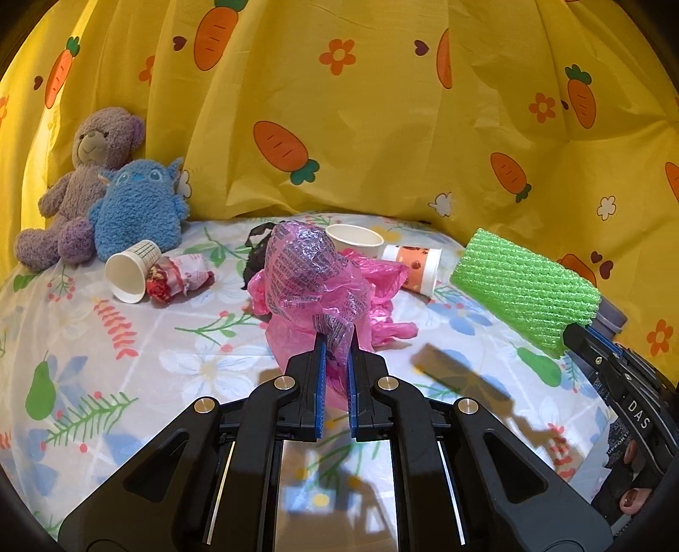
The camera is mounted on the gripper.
How far from the spot at pixel 509,159 is the spot at pixel 231,171? Answer in millimeters.
635 mm
How far is the spot at pixel 391,427 from where the picture was taken? Answer in millimeters.
63 mm
The spot at pixel 509,159: how much farther than the spot at pixel 324,299? Answer in millimeters.
386 mm
For this image, is the camera closer to the spot at pixel 231,171 or not, when compared with the spot at pixel 486,142? Return a boolean.
True
Could you figure out which of the spot at pixel 337,362 and the spot at pixel 538,138 is farther away?
The spot at pixel 538,138
If you stretched a string from the spot at pixel 337,362 straight to the spot at pixel 538,138, how long would it be? Answer in millimeters.
727 mm
